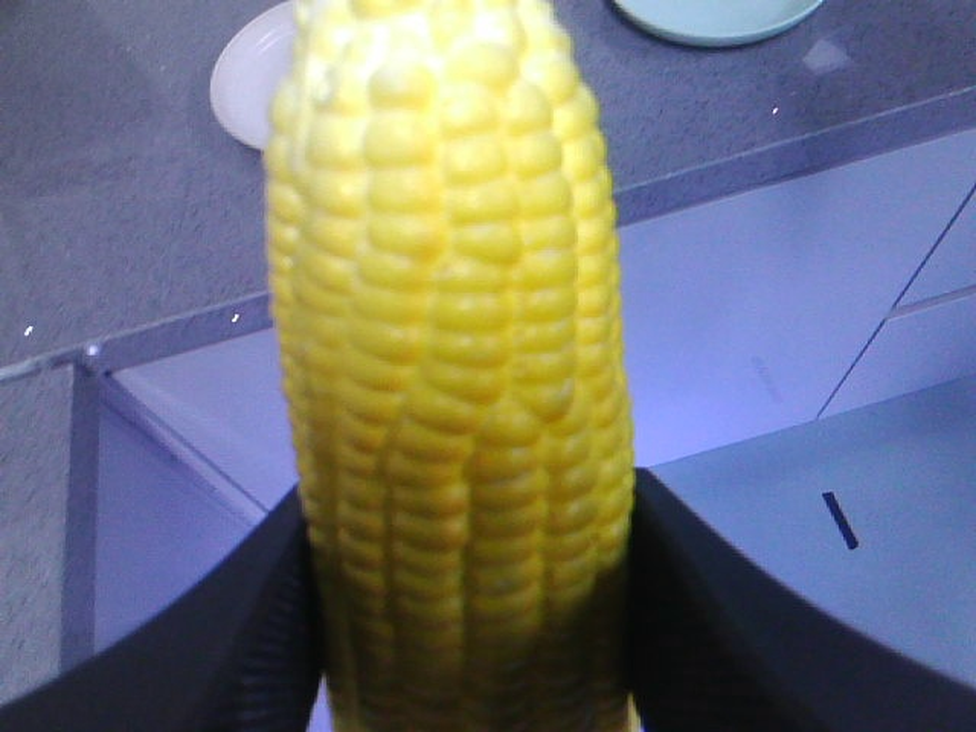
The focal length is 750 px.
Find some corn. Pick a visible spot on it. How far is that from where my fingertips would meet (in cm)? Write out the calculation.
Where the fingertips would meet: at (474, 529), depth ≈ 12.0 cm
Corn: at (443, 240), depth ≈ 8.1 cm
Ahead = object depth − fingertip depth = 8.1 − 12.0 = -3.9 cm
Right of the fingertips ≈ -0.3 cm
Down from the fingertips ≈ -4.1 cm
Total distance = √(ahead² + right² + down²) = √((-3.9)² + (-0.3)² + (-4.1)²) = 5.7 cm
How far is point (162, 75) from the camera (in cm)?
68.9
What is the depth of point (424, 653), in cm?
9.8
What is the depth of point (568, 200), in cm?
8.6
